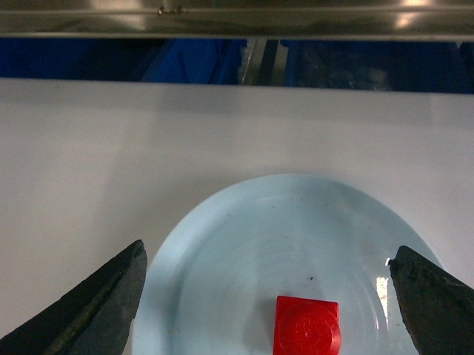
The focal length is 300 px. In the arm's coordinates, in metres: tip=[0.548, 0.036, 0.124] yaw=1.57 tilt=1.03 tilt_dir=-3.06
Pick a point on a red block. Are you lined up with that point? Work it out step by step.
Red block: pixel (306, 323)
Going straight down, the gripper lands at: (276, 291)
Offset right in the image ≈ 0.016 m
Offset up in the image ≈ -0.020 m
Image right, in the arm's axes = (cos(yaw), sin(yaw)) = (cos(1.57), sin(1.57)) = (0.001, 1.000)
Image up, in the arm's axes = (-sin(yaw), cos(yaw)) = (-1.000, 0.001)
Move = offset right * image right + offset up * image up = 0.016 * (0.001, 1.000) + (-0.020) * (-1.000, 0.001) = (0.020, 0.016) m
Goal = tip + move = (0.548, 0.036) + (0.020, 0.016) = (0.568, 0.052) m
Distance to move = sqrt(0.020^2 + 0.016^2) = 0.026 m
Lined up (within 0.02 m)? 0.026 >= 0.02, so no
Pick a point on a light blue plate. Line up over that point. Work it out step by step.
Light blue plate: pixel (300, 236)
Going straight down, the gripper lands at: (276, 291)
Offset right in the image ≈ 0.017 m
Offset up in the image ≈ 0.034 m
Image right, in the arm's axes = (cos(yaw), sin(yaw)) = (cos(1.57), sin(1.57)) = (0.001, 1.000)
Image up, in the arm's axes = (-sin(yaw), cos(yaw)) = (-1.000, 0.001)
Move = offset right * image right + offset up * image up = 0.017 * (0.001, 1.000) + 0.034 * (-1.000, 0.001) = (-0.034, 0.017) m
Goal = tip + move = (0.548, 0.036) + (-0.034, 0.017) = (0.514, 0.053) m
Distance to move = sqrt((-0.034)^2 + 0.017^2) = 0.038 m
Lined up to begin with (within 0.02 m)? 0.038 >= 0.02, so no
